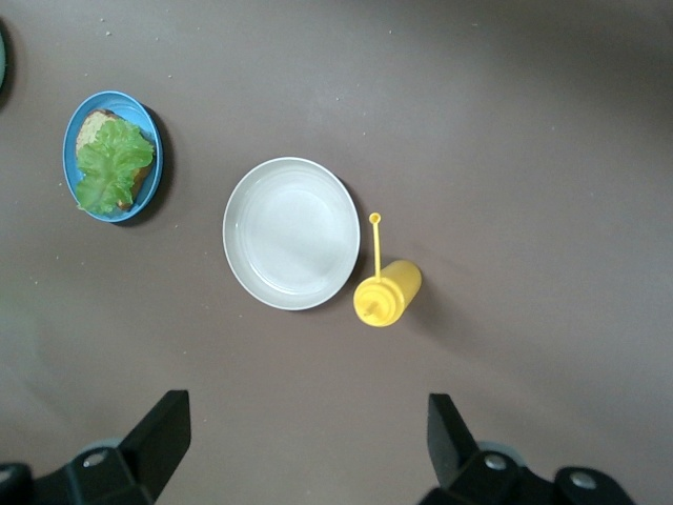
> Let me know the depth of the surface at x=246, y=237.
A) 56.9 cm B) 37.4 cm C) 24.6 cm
A)
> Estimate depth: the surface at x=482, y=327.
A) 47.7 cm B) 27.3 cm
A)
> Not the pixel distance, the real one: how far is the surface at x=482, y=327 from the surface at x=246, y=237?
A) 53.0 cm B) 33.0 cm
B)
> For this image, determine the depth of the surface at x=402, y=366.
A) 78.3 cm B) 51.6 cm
B)
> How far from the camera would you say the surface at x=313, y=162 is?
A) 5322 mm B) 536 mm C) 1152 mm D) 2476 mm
B)
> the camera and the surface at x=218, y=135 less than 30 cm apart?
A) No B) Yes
A)
